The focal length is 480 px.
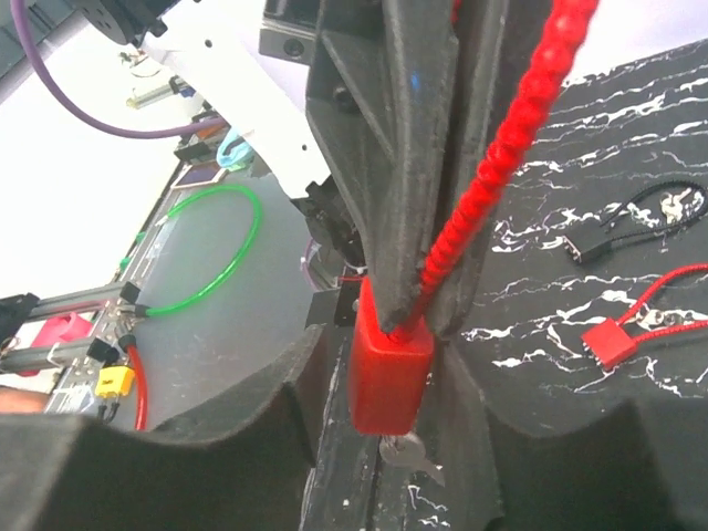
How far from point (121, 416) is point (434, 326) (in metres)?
0.675

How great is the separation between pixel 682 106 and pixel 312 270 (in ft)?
1.572

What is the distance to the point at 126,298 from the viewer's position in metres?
0.820

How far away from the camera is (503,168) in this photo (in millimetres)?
72

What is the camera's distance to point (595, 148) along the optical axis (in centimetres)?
53.4

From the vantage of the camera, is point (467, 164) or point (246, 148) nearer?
point (467, 164)

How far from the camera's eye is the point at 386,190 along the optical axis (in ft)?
0.363

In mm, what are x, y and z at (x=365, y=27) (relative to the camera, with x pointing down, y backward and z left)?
(-61, -124, -3)

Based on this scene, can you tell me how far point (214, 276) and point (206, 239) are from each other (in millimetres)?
106

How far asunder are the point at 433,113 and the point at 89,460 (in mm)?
79

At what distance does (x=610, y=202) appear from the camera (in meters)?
0.479

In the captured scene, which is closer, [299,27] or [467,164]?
[467,164]

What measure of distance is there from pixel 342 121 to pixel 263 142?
0.342 metres

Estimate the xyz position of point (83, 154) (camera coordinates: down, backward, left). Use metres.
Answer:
(-0.483, -2.162, 1.173)

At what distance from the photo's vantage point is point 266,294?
666 millimetres

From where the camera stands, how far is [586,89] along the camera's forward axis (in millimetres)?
601

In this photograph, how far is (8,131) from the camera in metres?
1.983

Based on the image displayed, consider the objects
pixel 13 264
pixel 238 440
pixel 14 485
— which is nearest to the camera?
pixel 14 485

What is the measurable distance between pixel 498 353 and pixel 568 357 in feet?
0.206

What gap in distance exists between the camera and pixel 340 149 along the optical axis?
0.445ft

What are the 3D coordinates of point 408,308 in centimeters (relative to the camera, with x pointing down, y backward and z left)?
(0.9, -10.1, -1.2)

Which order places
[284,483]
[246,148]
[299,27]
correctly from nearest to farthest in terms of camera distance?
1. [284,483]
2. [299,27]
3. [246,148]

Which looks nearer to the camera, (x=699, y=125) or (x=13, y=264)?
(x=699, y=125)
